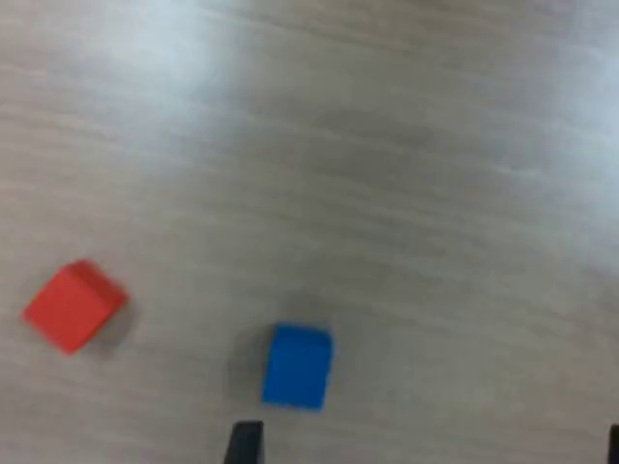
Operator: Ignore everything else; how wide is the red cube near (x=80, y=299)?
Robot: About 1.3 inches.
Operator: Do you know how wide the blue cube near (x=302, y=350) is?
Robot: About 0.9 inches.
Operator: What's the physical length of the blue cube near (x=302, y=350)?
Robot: About 1.4 inches.
